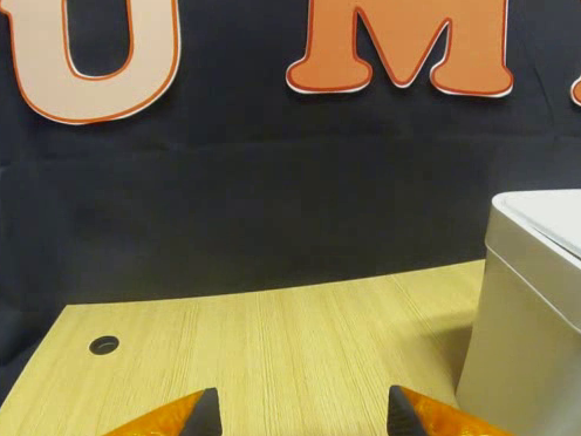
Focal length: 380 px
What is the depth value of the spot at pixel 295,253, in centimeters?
Approx. 59.1 centimeters
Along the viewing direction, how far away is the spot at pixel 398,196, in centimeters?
Approx. 56.0 centimeters
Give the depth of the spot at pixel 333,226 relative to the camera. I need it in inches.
Approx. 22.5 inches
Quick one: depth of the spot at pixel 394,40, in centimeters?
Approx. 43.2 centimeters
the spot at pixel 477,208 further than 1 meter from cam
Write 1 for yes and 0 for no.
0
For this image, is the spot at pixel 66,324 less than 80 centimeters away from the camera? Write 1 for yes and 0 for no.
1
